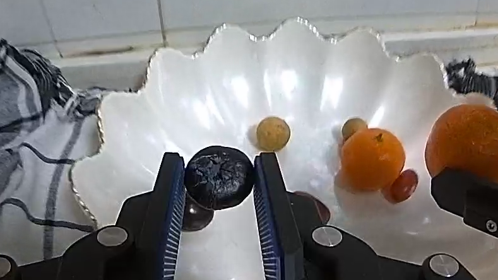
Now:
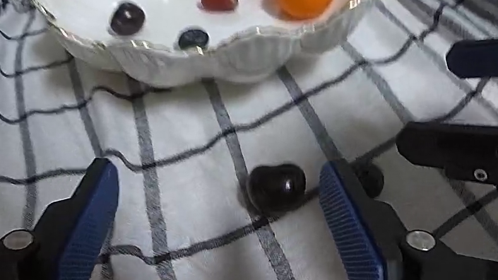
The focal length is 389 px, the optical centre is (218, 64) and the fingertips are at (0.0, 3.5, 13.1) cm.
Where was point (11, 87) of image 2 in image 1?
[39, 237]
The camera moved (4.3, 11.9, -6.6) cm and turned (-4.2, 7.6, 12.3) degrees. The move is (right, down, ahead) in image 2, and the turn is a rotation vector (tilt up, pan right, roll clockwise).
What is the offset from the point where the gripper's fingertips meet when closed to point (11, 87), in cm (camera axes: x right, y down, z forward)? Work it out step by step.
In image 1: (39, 237)
Lens distortion: too large to triangulate
Estimated depth ≈ 29.4 cm
Right of the camera ≈ -17.4 cm
Down from the camera ≈ 1.9 cm
From the fingertips = (right, down, depth) - fingertips = (-17.4, 1.9, 29.4) - (0.0, 3.5, 13.1) = (-17.4, -1.6, 16.3) cm
Between the fingers? no
